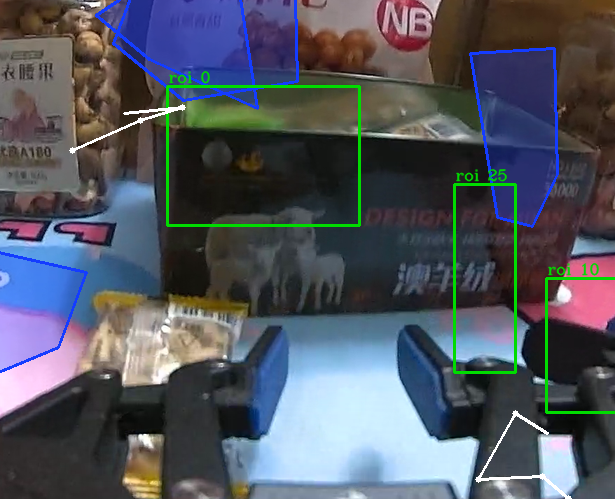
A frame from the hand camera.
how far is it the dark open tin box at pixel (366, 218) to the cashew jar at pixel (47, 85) approx 182 mm
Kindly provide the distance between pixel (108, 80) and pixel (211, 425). Just about 247 mm.
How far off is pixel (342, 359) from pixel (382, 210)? They're about 63 mm apart.
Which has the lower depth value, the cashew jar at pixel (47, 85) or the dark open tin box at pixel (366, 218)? The closer one is the dark open tin box.
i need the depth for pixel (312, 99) Roughly 310 mm from the viewpoint.
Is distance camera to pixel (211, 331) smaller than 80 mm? No.
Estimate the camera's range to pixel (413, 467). It's roughly 165 mm from the lens.
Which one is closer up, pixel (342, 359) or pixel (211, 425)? Should be pixel (211, 425).
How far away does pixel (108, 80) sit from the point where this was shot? Approximately 271 mm.
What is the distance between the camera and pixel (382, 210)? Looks like 210 mm.
